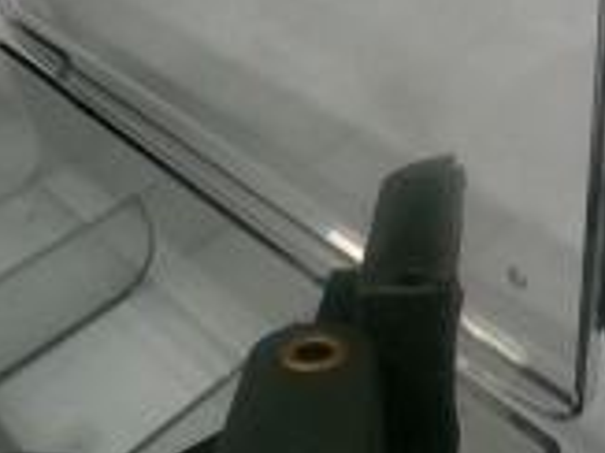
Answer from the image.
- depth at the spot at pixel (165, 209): 187 millimetres
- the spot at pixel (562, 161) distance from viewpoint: 81 millimetres
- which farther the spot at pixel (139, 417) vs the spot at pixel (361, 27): The spot at pixel (139, 417)
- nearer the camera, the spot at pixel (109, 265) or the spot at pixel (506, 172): The spot at pixel (506, 172)
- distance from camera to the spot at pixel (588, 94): 74 millimetres
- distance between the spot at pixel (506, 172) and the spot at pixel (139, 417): 120 millimetres
